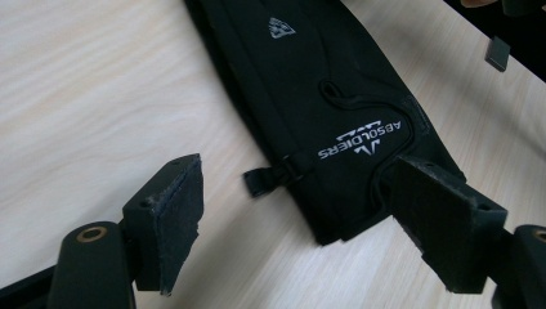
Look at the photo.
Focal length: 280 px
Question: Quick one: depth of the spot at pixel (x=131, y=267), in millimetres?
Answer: Roughly 66 mm from the viewpoint.

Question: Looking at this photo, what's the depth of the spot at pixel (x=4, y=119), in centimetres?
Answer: Somewhere near 12.3 cm.

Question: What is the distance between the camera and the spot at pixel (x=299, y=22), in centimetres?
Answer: About 17.6 cm.

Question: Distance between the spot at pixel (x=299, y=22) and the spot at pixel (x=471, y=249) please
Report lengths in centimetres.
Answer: Roughly 15.5 cm.

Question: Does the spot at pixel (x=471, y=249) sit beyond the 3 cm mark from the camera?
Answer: yes

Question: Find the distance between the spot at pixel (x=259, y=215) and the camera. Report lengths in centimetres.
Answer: I'd say 14.2 cm.

